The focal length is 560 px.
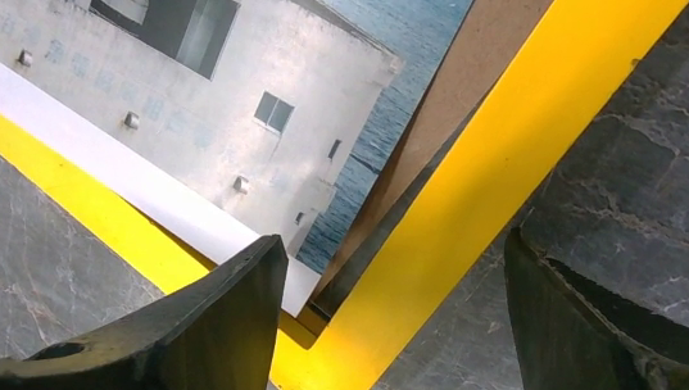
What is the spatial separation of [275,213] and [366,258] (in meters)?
0.030

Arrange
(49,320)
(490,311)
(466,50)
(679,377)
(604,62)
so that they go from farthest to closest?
(49,320), (490,311), (466,50), (604,62), (679,377)

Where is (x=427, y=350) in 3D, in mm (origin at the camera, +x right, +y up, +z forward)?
(27, -49, 175)

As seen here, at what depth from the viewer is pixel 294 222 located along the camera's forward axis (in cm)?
16.4

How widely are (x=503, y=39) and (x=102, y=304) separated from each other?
19.6cm

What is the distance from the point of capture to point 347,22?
14.4 centimetres

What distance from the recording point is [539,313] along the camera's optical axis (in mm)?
110

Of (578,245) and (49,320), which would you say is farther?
(49,320)

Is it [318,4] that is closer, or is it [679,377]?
[679,377]

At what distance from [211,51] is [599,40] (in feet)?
0.353

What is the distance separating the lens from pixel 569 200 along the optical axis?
139 millimetres

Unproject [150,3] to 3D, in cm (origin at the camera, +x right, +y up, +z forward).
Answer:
(-5.6, 5.6, 16.6)

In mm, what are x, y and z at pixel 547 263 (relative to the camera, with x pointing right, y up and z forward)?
(43, -14, 113)

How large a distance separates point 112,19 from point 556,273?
14.6cm

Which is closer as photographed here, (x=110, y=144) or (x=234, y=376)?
(x=234, y=376)

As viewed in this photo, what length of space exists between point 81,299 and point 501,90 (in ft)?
0.678

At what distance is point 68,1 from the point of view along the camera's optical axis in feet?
0.570

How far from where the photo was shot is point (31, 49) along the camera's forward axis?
7.12 inches

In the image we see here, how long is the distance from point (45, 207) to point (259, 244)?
5.52 inches

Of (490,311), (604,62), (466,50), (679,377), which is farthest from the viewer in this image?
(490,311)

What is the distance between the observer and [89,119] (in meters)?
0.178

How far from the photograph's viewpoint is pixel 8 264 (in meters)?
0.262

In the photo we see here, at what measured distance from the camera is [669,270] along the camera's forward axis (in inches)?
5.23
